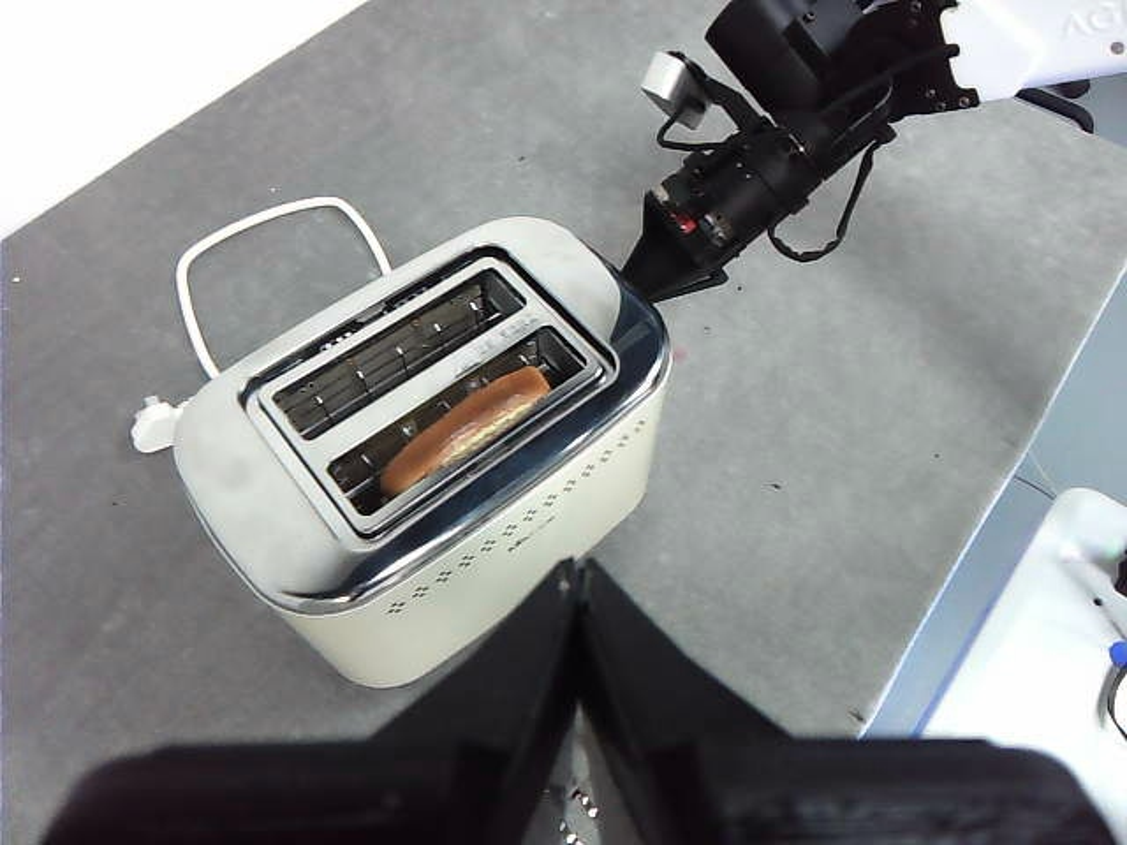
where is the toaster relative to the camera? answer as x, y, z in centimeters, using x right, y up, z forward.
(-8.5, -7.2, 36.3)
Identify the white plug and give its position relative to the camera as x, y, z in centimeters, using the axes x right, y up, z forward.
(-30.5, 0.0, 58.0)
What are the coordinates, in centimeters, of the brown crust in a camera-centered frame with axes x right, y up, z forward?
(-4.3, 0.7, 40.1)
